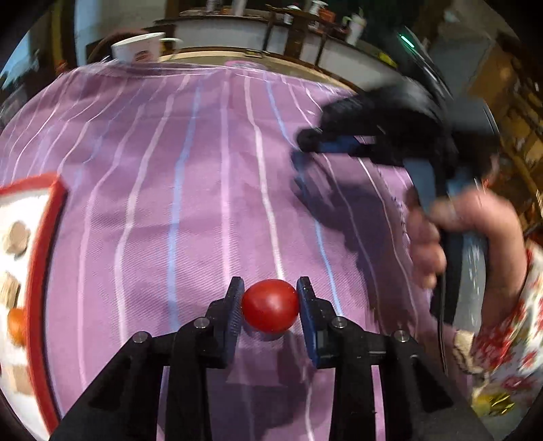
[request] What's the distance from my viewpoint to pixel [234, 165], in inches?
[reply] 7.6 in
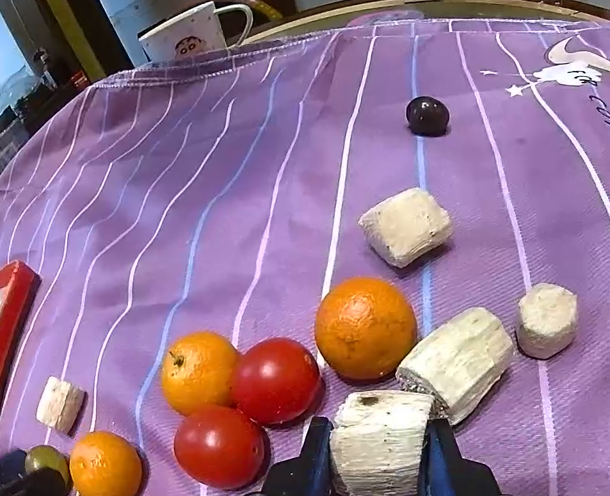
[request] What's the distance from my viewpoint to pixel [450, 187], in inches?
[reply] 7.5 in
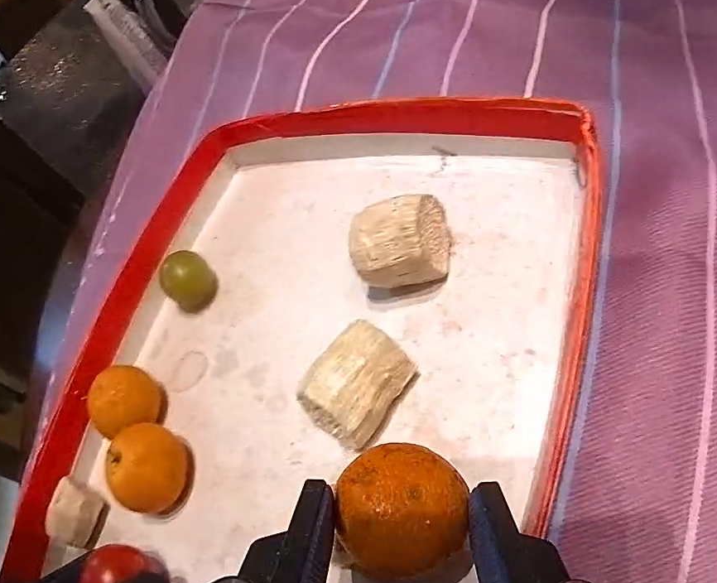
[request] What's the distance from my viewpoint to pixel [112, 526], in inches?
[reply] 7.4 in
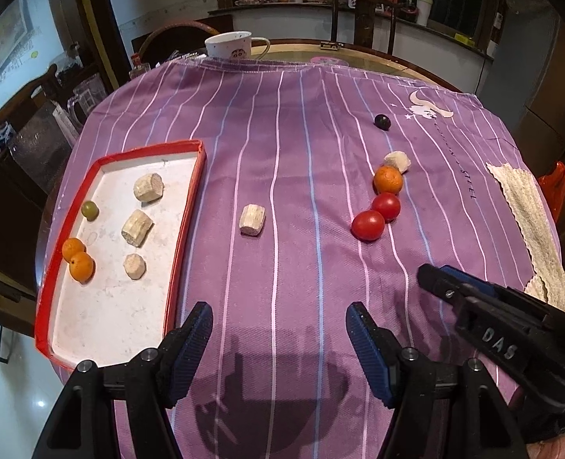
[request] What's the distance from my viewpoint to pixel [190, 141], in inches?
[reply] 11.4 in
